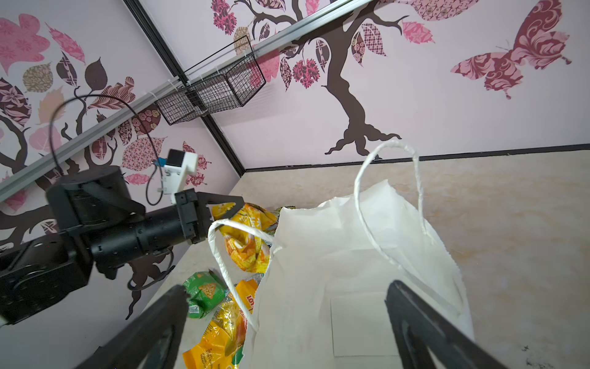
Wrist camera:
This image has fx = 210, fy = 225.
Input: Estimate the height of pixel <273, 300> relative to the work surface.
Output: 0.244 m.
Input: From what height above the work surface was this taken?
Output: 0.445 m.
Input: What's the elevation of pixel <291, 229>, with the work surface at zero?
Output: 0.249 m.
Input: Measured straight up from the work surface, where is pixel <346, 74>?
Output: 0.262 m.
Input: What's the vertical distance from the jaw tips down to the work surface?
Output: 0.357 m.
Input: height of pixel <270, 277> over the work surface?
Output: 0.255 m.
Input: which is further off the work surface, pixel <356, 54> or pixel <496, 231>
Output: Pixel <356, 54>.
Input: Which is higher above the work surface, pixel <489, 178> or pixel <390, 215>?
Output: Pixel <390, 215>.
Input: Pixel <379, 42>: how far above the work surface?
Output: 0.310 m.
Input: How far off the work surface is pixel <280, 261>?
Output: 0.251 m.
